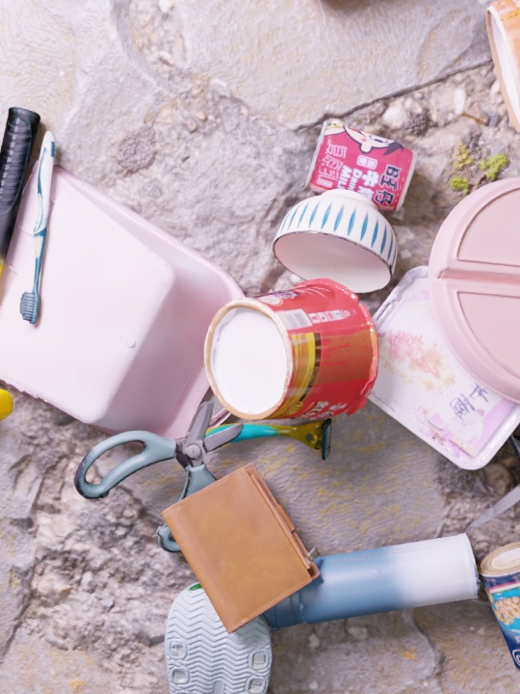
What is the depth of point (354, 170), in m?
0.81
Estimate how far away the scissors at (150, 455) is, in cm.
85.8
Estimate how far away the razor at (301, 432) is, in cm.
88.8
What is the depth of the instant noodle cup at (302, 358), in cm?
81.1
